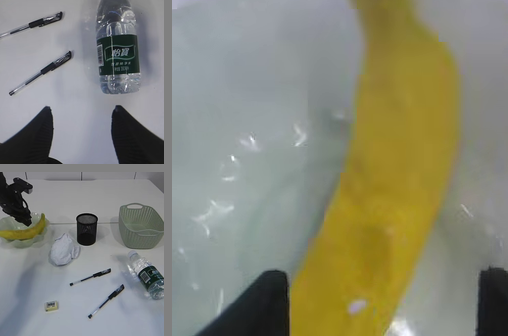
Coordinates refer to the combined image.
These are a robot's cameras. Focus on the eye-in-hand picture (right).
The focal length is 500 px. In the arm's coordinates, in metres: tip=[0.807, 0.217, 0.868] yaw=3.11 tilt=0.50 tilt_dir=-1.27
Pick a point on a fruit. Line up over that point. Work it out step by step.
Fruit: pixel (389, 209)
Where the gripper would land: (411, 277)
Gap right in the image ≈ -0.007 m
Gap up in the image ≈ 0.024 m
Image right, in the arm's axes = (cos(yaw), sin(yaw)) = (cos(3.11), sin(3.11)) = (-1.000, 0.032)
Image up, in the arm's axes = (-sin(yaw), cos(yaw)) = (-0.032, -1.000)
Move = gap right × image right + gap up × image up = -0.007 × (-1.000, 0.032) + 0.024 × (-0.032, -1.000) = (0.006, -0.024) m
New position = tip + move = (0.807, 0.217) + (0.006, -0.024) = (0.813, 0.193) m
Distance to move = √(0.006² + (-0.024)²) = 0.025 m
Lined up to begin with (within 0.02 m)? 0.025 ≥ 0.02, so no
